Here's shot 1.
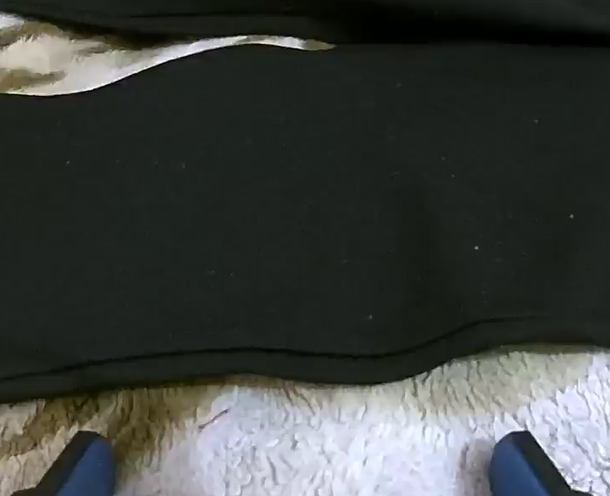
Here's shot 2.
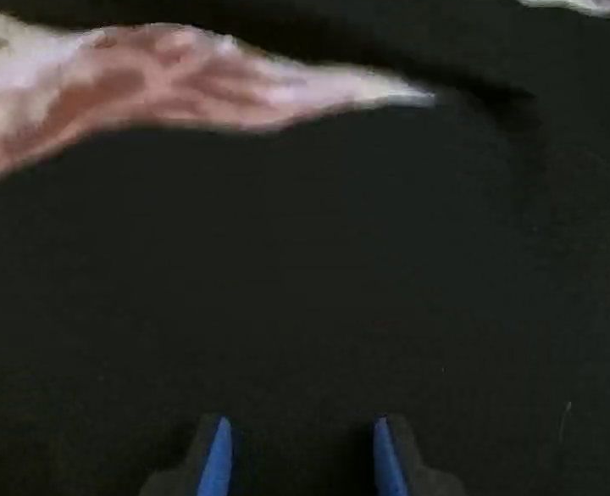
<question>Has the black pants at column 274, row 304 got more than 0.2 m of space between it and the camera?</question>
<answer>no</answer>
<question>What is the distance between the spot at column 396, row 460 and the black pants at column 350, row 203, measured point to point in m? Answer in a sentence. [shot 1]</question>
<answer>It comes to 0.079 m.</answer>
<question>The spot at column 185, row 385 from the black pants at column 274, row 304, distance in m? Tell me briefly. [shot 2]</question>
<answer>About 0.035 m.</answer>
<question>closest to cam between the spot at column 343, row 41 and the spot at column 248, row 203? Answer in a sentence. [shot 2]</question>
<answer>The spot at column 248, row 203 is closer.</answer>
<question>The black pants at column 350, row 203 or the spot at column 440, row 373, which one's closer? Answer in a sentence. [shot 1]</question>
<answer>The spot at column 440, row 373 is nearer.</answer>
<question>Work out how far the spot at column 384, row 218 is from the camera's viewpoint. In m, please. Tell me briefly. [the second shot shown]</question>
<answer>About 0.175 m.</answer>
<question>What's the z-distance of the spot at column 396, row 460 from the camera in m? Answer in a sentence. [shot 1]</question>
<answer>The camera is 0.108 m from the spot at column 396, row 460.</answer>
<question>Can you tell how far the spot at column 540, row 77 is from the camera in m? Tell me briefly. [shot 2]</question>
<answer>Close to 0.267 m.</answer>
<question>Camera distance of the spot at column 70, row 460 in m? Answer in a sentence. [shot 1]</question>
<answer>I'd estimate 0.090 m.</answer>
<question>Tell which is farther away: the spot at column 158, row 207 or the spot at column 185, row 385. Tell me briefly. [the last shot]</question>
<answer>The spot at column 158, row 207, I'd say.</answer>
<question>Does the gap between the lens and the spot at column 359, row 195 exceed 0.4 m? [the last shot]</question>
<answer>no</answer>
